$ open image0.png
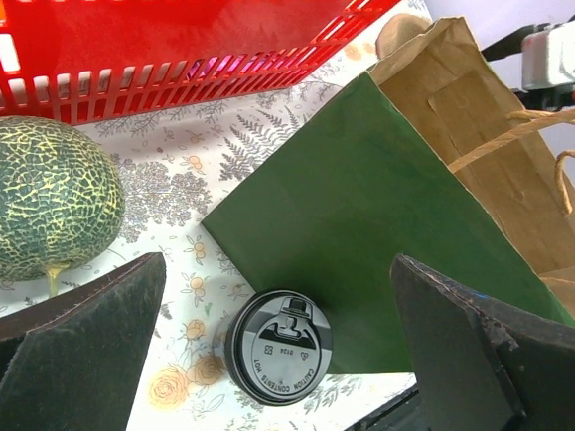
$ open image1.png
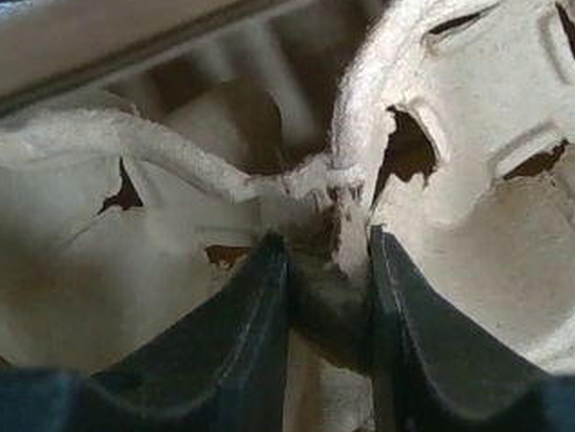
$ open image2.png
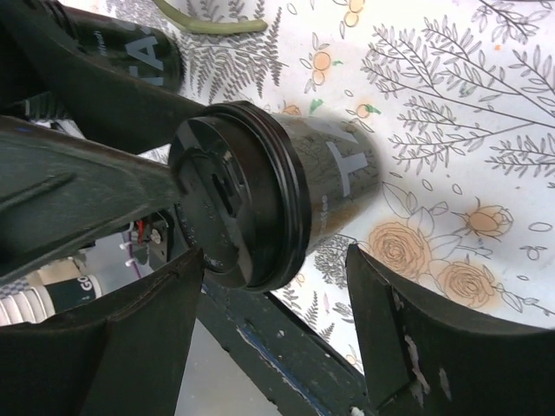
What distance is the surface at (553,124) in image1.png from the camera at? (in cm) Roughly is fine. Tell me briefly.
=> Maybe 19 cm.
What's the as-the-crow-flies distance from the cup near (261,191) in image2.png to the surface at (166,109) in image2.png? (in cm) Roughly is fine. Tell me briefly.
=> Approximately 10 cm.
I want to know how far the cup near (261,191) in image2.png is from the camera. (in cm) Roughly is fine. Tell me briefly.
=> That's 13 cm.
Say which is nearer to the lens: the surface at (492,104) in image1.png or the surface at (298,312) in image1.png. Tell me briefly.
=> The surface at (298,312) in image1.png, I think.
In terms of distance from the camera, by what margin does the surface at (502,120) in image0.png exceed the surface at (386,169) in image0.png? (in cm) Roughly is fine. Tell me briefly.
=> The gap is 5 cm.
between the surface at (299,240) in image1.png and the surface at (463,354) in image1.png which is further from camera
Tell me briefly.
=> That would be the surface at (299,240) in image1.png.
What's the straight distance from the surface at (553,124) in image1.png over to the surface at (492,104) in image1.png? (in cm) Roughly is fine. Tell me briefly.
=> My estimate is 2 cm.
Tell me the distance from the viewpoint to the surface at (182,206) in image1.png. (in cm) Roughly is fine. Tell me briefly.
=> Its depth is about 17 cm.
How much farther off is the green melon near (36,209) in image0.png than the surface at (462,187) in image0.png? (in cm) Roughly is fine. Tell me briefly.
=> 5 cm farther.
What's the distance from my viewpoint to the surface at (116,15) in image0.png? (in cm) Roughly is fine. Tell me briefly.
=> Depth: 23 cm.
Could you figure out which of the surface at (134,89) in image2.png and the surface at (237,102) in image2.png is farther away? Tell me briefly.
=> The surface at (134,89) in image2.png lies farther out.
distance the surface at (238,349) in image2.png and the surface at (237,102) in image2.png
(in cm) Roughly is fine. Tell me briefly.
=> Roughly 31 cm.
